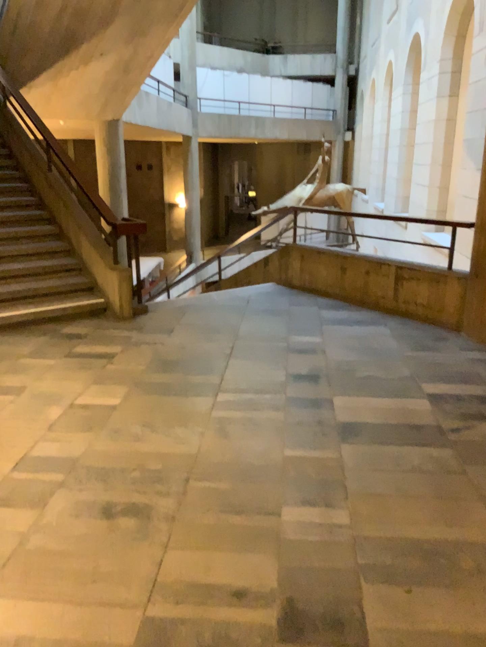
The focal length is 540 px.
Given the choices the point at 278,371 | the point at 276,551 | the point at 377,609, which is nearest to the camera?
the point at 377,609

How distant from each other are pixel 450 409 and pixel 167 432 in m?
1.74

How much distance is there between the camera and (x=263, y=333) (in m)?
4.68

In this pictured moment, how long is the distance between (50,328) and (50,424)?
1.80 metres

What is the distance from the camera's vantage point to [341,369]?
3.97m

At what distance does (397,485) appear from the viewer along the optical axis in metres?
2.59

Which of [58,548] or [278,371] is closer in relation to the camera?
[58,548]

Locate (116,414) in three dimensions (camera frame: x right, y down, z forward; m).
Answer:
(-0.76, 0.60, 3.30)

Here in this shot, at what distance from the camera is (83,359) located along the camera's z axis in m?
4.18

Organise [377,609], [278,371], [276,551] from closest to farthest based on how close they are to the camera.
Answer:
[377,609], [276,551], [278,371]

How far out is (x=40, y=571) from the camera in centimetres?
205

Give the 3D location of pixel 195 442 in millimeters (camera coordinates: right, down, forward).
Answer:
(-257, 690, 2965)

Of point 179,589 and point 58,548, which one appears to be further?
point 58,548

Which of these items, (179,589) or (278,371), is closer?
(179,589)

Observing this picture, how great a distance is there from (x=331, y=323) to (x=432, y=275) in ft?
3.44

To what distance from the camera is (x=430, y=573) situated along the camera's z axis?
205 cm

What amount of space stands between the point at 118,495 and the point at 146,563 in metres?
0.48

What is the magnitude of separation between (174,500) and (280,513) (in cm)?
49

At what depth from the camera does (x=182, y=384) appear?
3740 mm

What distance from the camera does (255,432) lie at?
3.08m

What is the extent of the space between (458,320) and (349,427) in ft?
7.25

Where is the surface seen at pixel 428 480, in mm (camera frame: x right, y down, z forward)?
(904, 798, 2637)

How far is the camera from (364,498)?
249 centimetres
